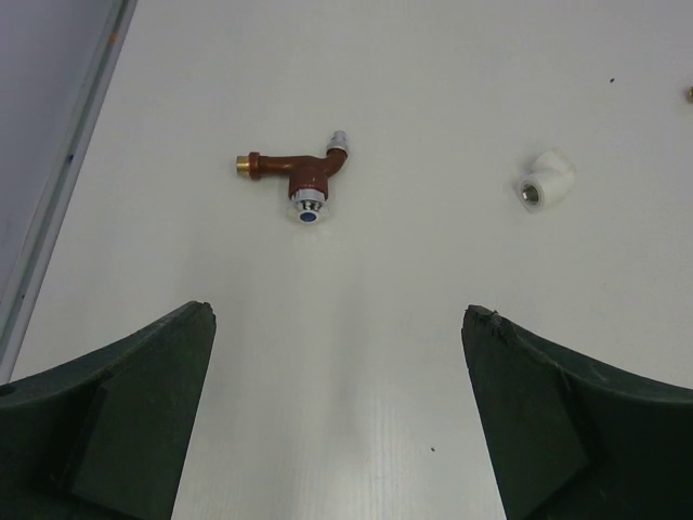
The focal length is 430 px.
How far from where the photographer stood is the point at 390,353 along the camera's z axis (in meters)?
0.37

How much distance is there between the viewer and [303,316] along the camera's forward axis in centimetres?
37.5

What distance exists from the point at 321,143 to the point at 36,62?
0.30 m

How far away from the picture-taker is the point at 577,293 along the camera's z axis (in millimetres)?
398

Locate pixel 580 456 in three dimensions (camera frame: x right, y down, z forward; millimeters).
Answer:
(42, 35, 76)

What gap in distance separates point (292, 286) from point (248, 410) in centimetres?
11.1

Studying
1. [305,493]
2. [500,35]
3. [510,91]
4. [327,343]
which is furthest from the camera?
[500,35]

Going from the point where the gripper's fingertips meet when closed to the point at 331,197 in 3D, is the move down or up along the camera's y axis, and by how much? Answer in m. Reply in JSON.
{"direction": "up", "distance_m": 0.082}

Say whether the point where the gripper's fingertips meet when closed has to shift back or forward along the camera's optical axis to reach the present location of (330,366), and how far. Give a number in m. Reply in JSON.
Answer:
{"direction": "forward", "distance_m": 0.212}

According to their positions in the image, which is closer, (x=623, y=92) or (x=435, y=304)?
(x=435, y=304)

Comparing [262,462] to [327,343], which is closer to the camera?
[262,462]

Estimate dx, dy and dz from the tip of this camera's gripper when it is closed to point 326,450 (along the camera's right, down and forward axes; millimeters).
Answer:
(-14, 131, 188)

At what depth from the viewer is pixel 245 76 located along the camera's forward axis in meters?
0.47

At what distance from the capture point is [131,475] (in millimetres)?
92

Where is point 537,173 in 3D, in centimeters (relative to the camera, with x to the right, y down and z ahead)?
(18.3, -8.5, 40.8)

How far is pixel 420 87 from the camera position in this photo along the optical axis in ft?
1.57

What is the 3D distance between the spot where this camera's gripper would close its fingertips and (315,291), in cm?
23.6

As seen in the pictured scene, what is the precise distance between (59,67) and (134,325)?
12.58 inches

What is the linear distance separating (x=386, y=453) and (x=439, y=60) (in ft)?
1.40

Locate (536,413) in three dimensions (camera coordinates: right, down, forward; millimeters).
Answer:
(42, 33, 93)

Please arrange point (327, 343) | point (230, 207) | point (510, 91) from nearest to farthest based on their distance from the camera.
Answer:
point (327, 343) < point (230, 207) < point (510, 91)

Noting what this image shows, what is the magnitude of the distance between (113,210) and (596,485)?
0.43 meters

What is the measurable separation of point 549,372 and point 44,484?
0.09 meters

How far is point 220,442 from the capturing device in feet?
1.10

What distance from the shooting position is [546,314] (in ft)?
1.27

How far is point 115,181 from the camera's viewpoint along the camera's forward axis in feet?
1.35

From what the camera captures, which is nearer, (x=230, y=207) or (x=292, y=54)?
(x=230, y=207)
